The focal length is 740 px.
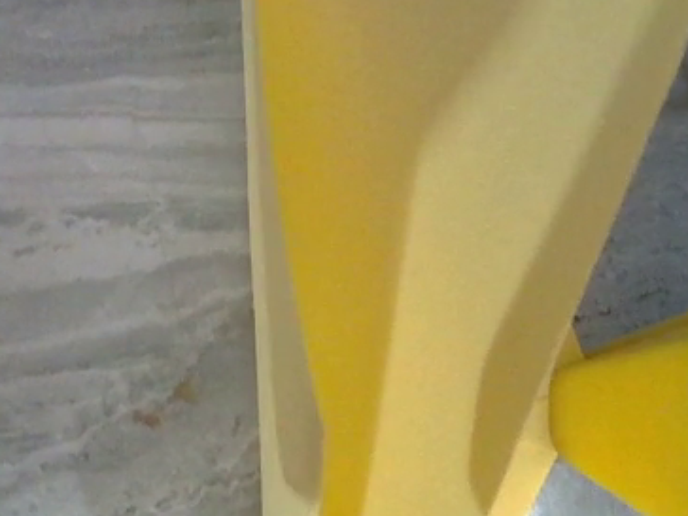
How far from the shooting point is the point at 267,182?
0.13 m

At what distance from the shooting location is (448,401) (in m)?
0.14

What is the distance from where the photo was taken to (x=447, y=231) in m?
0.15

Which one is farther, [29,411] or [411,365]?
[411,365]

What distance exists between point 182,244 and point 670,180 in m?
0.11

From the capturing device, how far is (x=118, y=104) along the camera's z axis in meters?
0.12

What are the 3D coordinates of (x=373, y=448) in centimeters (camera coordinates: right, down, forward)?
(0.5, 3.5, 13.6)

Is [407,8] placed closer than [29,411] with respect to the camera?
No

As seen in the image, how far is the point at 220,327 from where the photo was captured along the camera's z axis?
13.0cm

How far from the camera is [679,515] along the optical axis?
4.12 inches

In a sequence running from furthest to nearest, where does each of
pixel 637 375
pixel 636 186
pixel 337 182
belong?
pixel 636 186
pixel 337 182
pixel 637 375

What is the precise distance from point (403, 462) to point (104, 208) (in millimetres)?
71

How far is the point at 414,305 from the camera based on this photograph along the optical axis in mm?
142

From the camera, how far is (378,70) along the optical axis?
140mm

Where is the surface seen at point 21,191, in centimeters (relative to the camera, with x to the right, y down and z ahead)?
(-5.2, -1.1, 11.8)

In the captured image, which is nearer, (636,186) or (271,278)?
(271,278)

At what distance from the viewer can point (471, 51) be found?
148mm

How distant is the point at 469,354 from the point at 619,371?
0.113 ft

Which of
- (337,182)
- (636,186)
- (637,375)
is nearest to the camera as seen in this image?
(637,375)

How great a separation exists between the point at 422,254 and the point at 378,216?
0.038ft

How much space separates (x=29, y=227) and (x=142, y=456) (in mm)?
43

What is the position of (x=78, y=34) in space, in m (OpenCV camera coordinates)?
(-0.043, -0.036, 0.121)

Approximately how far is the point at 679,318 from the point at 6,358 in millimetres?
125
